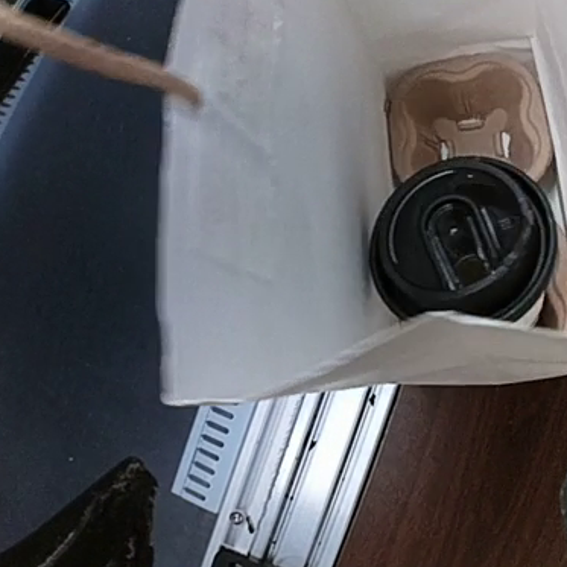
Quick check: fingertips to the brown pulp cup carrier @ x=459, y=105, along the approach axis, how far (mm)? No need to be exact. Tell me briefly. Answer: Around 325 mm forward.
In the gripper frame, what is the left/right and up/down move toward the brown pulp cup carrier @ x=459, y=105 (mm)? No need to be exact. Answer in a sentence. Answer: Adjust 80 mm to the right and 13 mm up.
